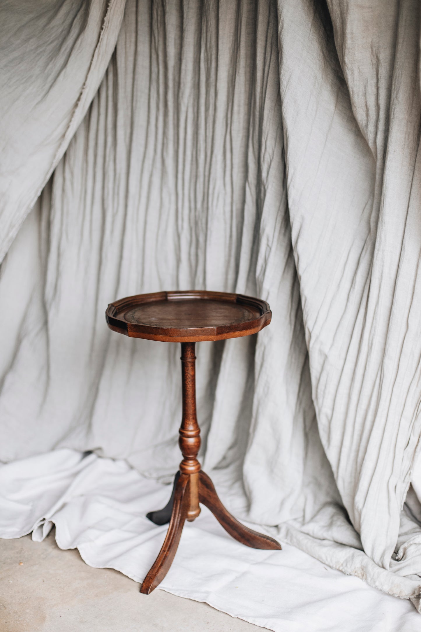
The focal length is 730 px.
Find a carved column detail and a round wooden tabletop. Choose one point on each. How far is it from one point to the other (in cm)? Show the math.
Carved column detail: at (190, 427), depth ≈ 147.4 cm
Round wooden tabletop: at (187, 315), depth ≈ 142.2 cm
Gap across the image ≈ 22.5 cm
Depth gap = 147.4 - 142.2 = 5.2 cm
Total distance = √(gap across the image² + depth gap²) = √(22.5² + 5.2²) = 23.1 cm
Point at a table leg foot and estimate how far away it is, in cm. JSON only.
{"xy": [170, 536], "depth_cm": 143.8}
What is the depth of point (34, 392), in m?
1.854
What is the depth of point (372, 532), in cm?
146.0
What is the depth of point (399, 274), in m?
1.392
